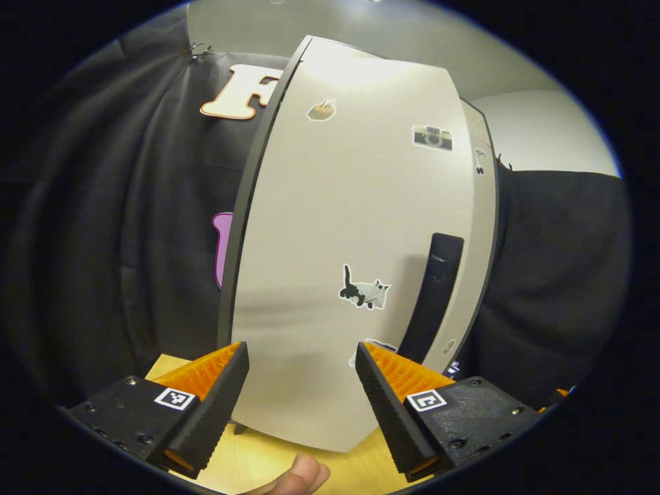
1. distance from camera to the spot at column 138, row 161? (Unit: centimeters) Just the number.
39.9
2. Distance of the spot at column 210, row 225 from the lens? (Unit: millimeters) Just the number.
559
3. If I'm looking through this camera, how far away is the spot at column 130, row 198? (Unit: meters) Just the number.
0.405
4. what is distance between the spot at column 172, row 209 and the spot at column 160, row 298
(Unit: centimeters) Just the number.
32.2
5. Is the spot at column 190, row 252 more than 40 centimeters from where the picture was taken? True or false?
true
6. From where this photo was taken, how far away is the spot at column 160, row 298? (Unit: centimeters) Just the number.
51.9
